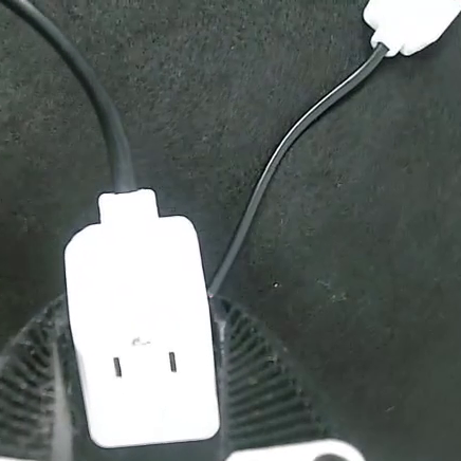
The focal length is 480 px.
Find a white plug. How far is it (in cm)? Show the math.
Position in the image: (139, 309)
Opposite edges: (125, 193), (154, 443)
Size in the image = sqrt((154 - 125)^2 + (443 - 193)^2) = 252 px
Actual size: about 5.8 cm
Distance from the camera = focal length * actual size / size in the image = 480 * 5.8 / 252 = 11.0 cm
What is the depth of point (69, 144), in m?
0.181
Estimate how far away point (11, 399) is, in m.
0.090
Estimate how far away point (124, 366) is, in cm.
10.4
